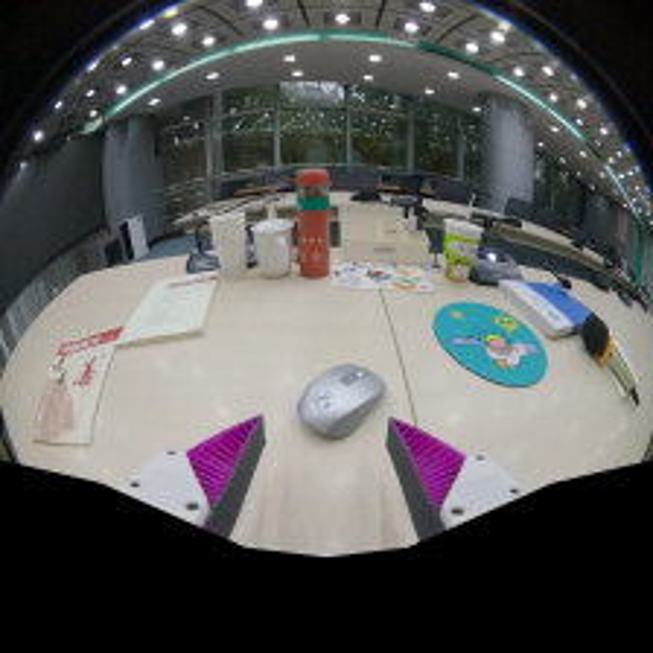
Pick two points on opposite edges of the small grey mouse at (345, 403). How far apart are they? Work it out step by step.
Physical size ≈ 5.7 cm
Opposite edges: (319, 377), (360, 418)
Size in the image = sqrt((360 - 319)^2 + (418 - 377)^2) = 58 px
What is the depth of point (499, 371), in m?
0.288
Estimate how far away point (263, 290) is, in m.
0.488
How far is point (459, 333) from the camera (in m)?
0.361
